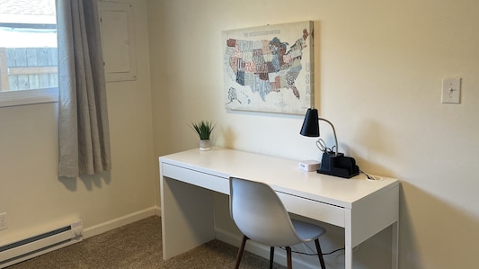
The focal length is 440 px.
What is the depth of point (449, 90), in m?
2.078
